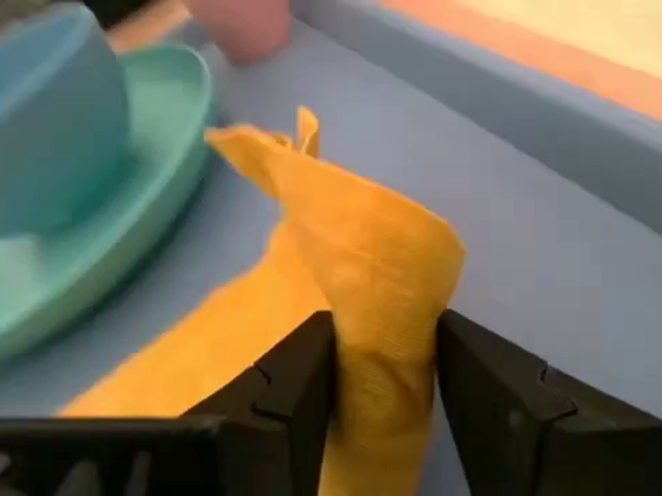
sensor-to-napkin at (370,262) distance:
9.2 cm
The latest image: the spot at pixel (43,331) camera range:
19.1 cm
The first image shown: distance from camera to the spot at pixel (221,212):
22.7 cm
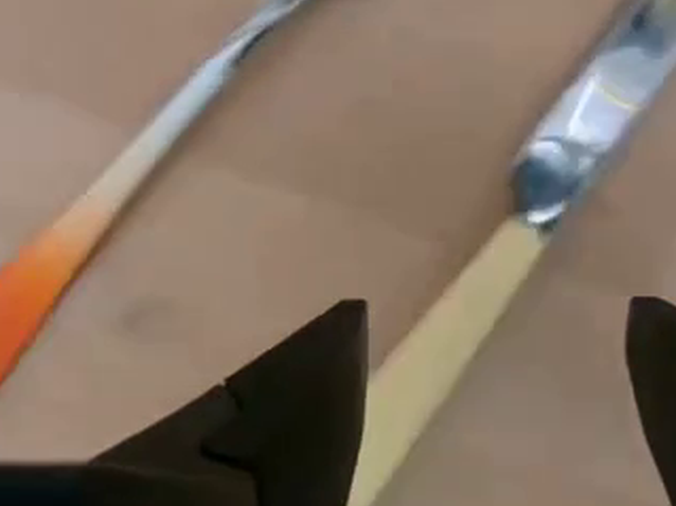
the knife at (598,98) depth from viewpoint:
14.4 cm
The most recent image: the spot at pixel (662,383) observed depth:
8.9 cm
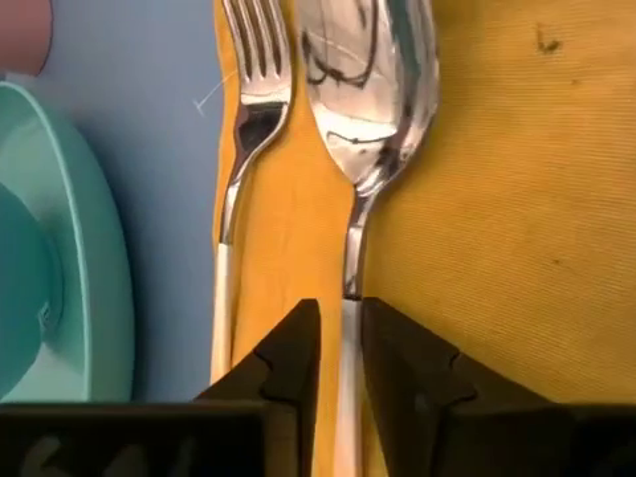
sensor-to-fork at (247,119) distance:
13.3 cm
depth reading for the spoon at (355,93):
10.8 cm
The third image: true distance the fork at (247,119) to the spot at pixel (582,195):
9.3 cm
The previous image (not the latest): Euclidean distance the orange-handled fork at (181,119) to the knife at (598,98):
9.3 cm
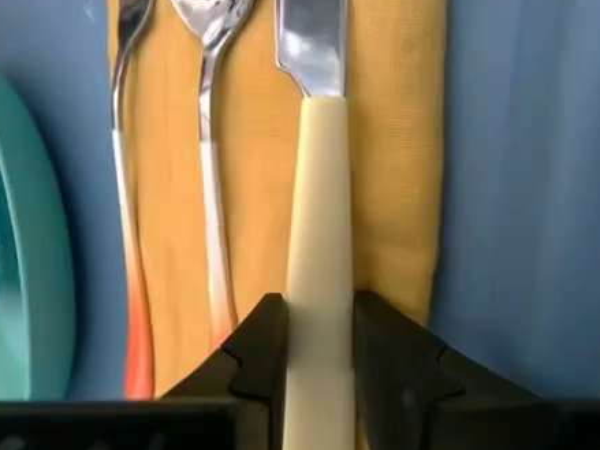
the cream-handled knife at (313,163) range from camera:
10.0 cm
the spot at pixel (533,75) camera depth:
8.5 cm
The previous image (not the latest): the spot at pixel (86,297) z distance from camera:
15.8 cm
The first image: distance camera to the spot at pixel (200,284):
20.1 cm
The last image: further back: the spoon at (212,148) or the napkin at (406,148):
The spoon
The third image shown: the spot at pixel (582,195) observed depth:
8.2 cm
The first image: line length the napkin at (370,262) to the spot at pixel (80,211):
22.5 cm
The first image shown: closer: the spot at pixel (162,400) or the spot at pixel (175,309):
The spot at pixel (162,400)
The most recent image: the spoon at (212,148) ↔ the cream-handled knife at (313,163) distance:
4.2 cm
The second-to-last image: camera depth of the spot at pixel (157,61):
18.3 cm
